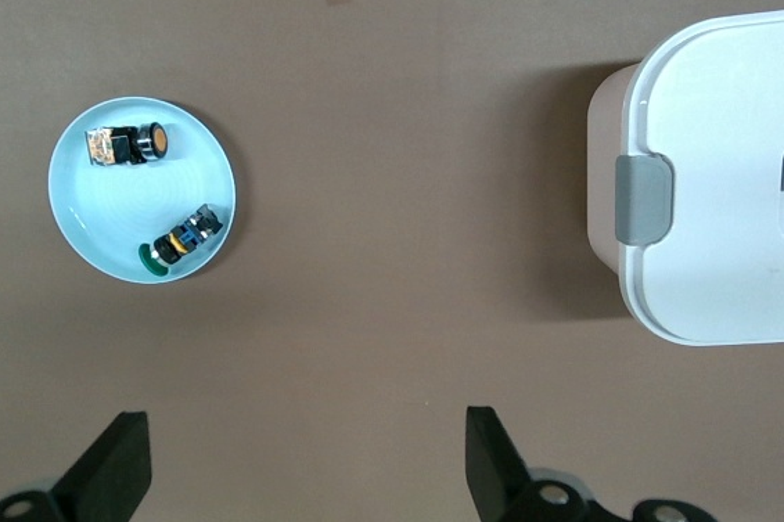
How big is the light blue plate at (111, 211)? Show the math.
Actual size ≈ 18.2 cm
Opposite edges: (141, 97), (141, 283)
Size in pixels = 283 - 97 = 186 px
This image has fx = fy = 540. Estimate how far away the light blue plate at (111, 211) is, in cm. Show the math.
Distance from the camera = focal length · actual size / size in pixels = 540 · 18.2 / 186 = 52.8 cm
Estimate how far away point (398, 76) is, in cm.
51.0
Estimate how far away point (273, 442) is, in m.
0.591
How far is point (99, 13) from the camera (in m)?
0.506
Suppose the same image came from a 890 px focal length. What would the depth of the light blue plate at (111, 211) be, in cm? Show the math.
Distance from the camera = focal length · actual size / size in pixels = 890 · 18.2 / 186 = 87.1 cm
